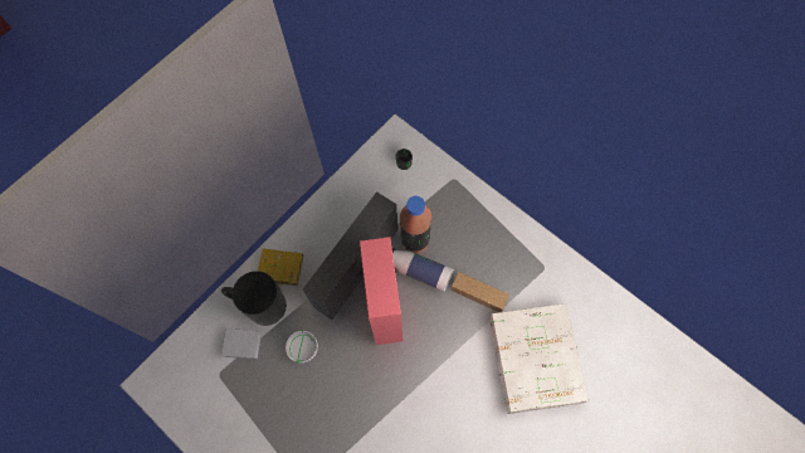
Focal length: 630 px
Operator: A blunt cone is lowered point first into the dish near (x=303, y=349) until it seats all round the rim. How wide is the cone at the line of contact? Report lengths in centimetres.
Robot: 5.1
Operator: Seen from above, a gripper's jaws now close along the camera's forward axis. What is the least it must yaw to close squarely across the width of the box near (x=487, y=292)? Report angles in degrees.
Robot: 26
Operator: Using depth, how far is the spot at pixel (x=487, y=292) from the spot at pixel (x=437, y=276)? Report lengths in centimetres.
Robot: 9.3
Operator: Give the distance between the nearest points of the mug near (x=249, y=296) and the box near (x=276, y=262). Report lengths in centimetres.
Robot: 0.9
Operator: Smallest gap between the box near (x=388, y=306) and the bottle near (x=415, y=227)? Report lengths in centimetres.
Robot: 5.4
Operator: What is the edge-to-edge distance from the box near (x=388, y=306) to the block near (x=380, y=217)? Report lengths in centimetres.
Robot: 1.0
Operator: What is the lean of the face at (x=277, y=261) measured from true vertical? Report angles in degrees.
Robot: 90
